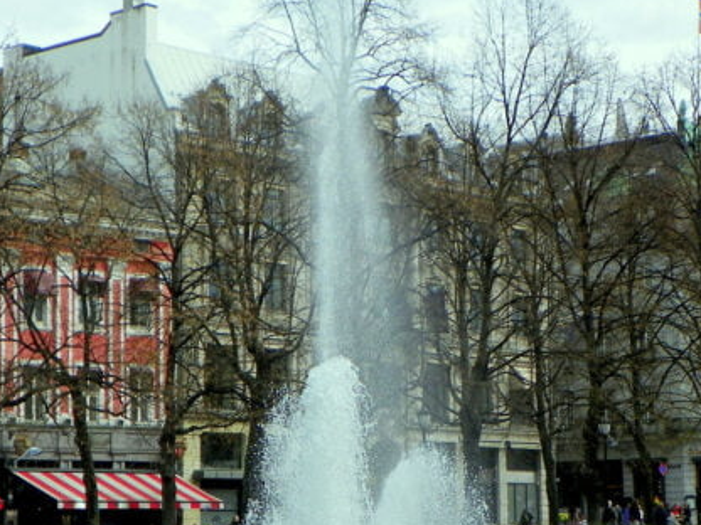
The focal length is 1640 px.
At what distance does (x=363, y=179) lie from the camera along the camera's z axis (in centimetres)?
2956

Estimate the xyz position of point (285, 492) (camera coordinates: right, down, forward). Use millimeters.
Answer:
(-741, 2627, 18708)

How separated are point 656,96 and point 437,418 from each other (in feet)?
37.1

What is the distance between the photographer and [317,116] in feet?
111

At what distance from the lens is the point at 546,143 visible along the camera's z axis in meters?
40.1

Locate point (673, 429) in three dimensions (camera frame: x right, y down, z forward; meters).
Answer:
(8.02, 4.17, 40.82)

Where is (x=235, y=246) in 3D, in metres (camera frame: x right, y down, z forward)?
(-2.57, -0.36, 36.49)

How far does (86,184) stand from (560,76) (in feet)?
37.3

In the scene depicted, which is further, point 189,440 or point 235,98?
point 189,440

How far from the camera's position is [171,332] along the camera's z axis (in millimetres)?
39196

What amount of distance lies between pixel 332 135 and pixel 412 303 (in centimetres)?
721

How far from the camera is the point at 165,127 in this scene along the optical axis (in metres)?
40.8

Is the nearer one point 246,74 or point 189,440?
point 246,74

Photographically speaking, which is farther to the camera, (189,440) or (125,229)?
(189,440)

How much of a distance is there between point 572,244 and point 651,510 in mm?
7832

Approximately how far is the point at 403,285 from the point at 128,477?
24.0 m

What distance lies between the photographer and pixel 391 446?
114 feet

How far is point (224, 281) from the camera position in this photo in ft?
119

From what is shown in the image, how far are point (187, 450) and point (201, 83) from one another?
13.9 metres

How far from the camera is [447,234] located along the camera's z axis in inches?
1410

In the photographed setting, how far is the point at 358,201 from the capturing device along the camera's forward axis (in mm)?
29537
